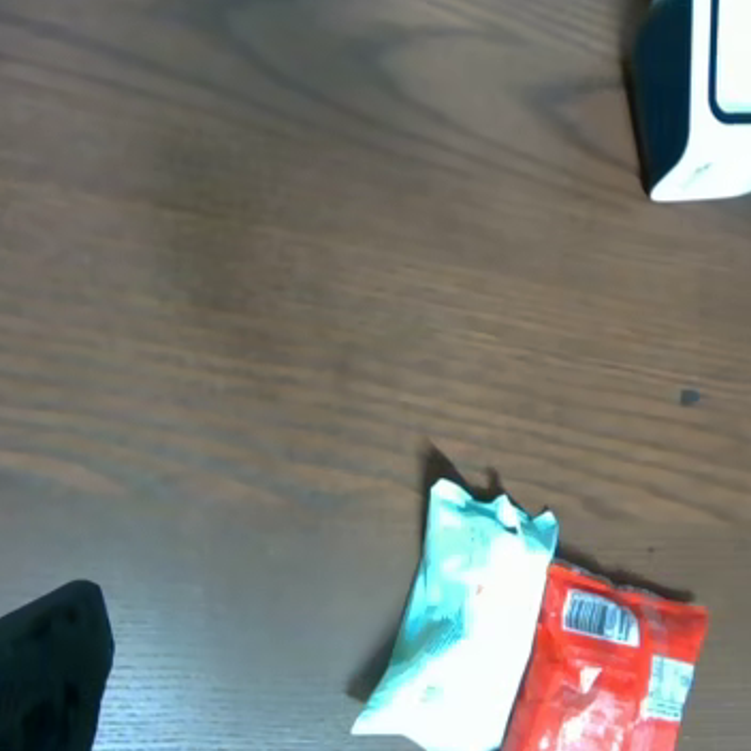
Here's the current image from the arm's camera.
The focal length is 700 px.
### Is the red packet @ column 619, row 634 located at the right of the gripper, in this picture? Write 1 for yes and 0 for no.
1

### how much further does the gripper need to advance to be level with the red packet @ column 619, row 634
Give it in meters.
~0.20 meters.

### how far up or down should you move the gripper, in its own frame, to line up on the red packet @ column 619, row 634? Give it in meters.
Down 0.21 meters.

